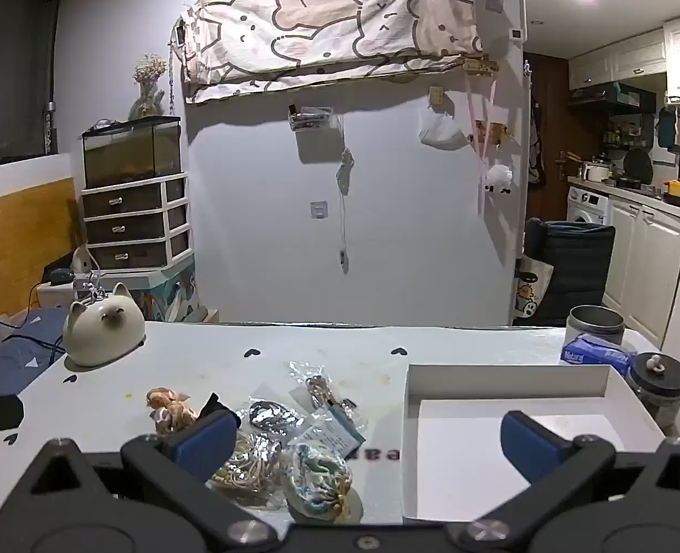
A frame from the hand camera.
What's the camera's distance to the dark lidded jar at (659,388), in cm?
40.0 centimetres
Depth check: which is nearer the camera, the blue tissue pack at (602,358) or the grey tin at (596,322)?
The blue tissue pack
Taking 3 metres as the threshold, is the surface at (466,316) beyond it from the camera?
No
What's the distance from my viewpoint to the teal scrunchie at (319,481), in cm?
36.1 centimetres
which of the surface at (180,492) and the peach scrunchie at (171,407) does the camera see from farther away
The peach scrunchie at (171,407)
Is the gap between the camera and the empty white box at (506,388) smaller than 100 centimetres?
Yes
